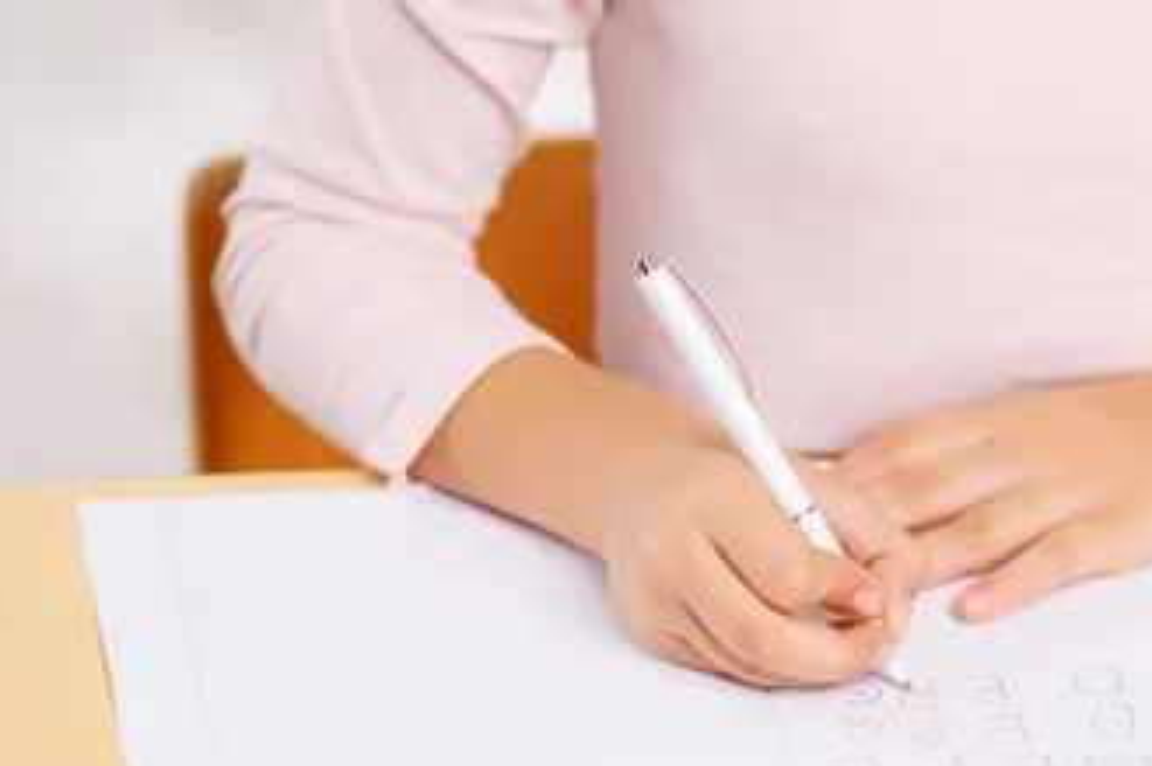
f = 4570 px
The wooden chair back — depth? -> ~134.2 centimeters
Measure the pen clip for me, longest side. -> ~4.1 centimeters
